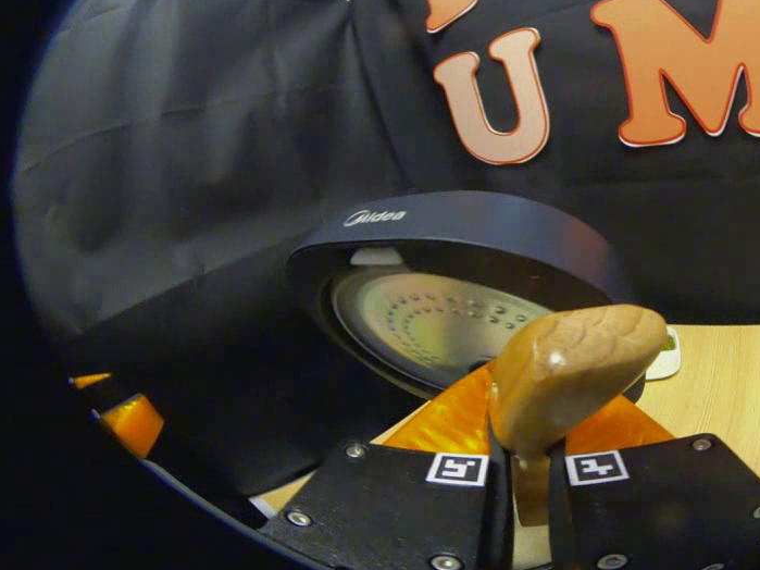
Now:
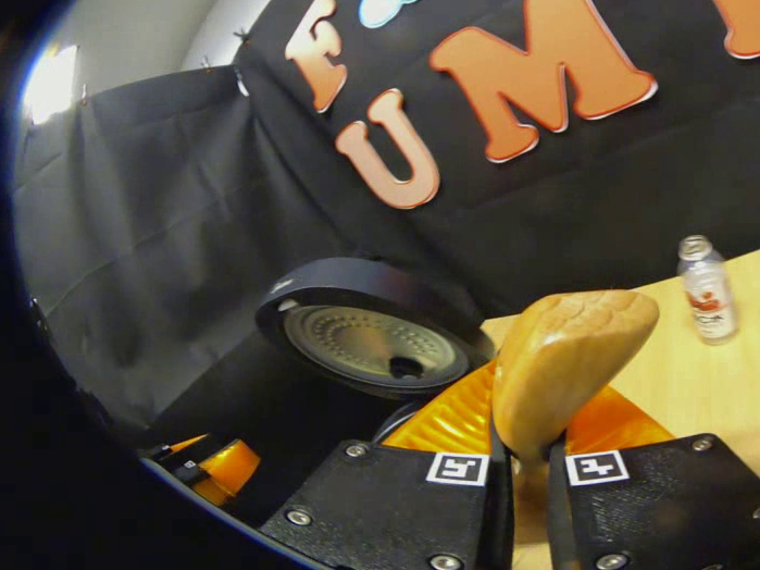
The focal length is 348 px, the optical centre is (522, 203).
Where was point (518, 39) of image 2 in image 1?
[701, 23]
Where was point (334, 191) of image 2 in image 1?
[413, 125]
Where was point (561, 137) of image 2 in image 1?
[711, 142]
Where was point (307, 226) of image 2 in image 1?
[367, 148]
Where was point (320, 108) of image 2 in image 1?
[431, 27]
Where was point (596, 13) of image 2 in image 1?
out of view
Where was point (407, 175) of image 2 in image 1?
[508, 127]
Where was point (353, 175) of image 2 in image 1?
[441, 110]
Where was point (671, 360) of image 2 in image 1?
[745, 411]
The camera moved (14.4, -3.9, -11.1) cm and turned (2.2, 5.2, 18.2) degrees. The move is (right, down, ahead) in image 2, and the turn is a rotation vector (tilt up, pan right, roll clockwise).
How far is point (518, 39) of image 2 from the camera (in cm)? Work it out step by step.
In image 1: (701, 23)
Lens distortion: too large to triangulate
Estimated depth ≈ 58.6 cm
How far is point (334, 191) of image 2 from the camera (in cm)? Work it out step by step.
In image 1: (413, 125)
Lens distortion: too large to triangulate
Estimated depth ≈ 84.3 cm
